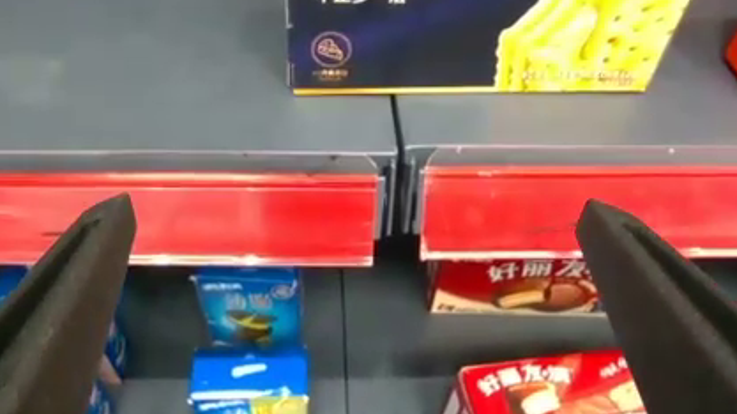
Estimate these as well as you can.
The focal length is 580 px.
- true distance point [274, 32] to point [322, 68]: 6 cm
- depth at point [476, 351]: 61 cm
- point [53, 273] depth: 9 cm
- point [322, 68] depth from viewpoint: 24 cm
- point [274, 32] z-depth: 29 cm
- point [548, 55] depth (from camera): 25 cm
